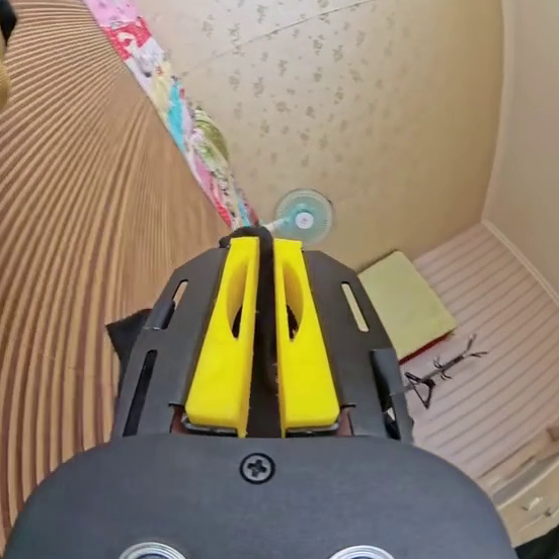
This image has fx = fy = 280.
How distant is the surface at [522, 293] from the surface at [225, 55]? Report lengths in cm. I'd say 434.3 cm.
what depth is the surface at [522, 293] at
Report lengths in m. That's 3.091 m.
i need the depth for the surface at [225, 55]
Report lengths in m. Estimated at 1.543 m.
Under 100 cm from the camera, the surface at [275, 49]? no
